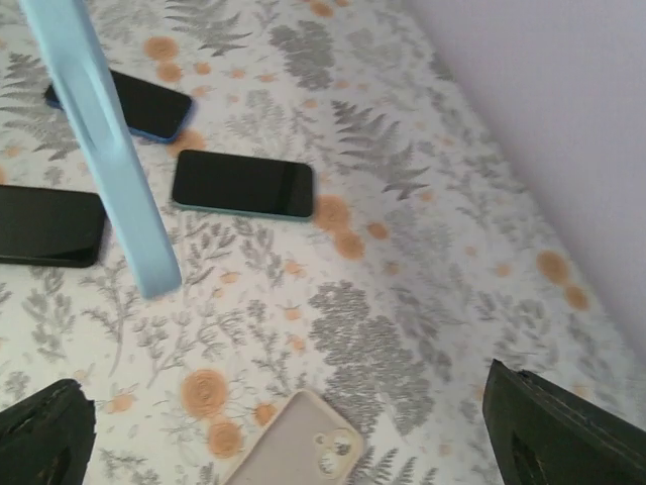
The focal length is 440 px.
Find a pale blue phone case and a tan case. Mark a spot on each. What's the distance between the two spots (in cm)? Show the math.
Pale blue phone case: at (70, 37), depth ≈ 9.7 cm
Tan case: at (305, 452), depth ≈ 35.9 cm
Offset in the image plane ≈ 22.7 cm
Depth offset = 35.9 − 9.7 = 26.2 cm
Straight-line distance = √(offset in the image plane² + depth offset²) = √(22.7² + 26.2²) = 34.7 cm
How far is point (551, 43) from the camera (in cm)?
47.0
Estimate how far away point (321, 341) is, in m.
0.404
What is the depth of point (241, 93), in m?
0.515
